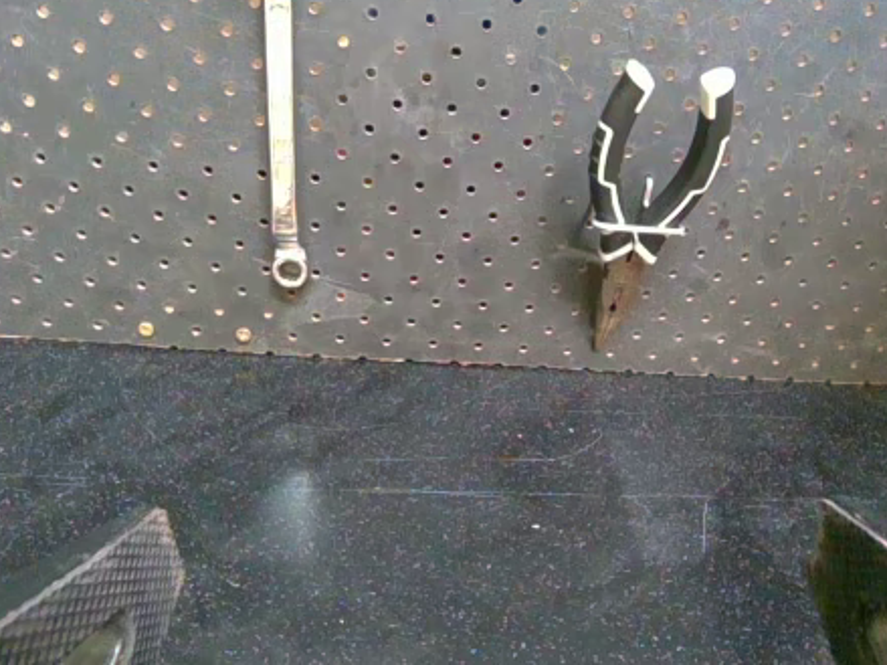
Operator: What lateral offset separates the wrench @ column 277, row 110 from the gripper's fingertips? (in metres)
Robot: Left 0.113m.
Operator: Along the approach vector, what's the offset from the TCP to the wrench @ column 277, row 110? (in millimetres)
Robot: 247mm.
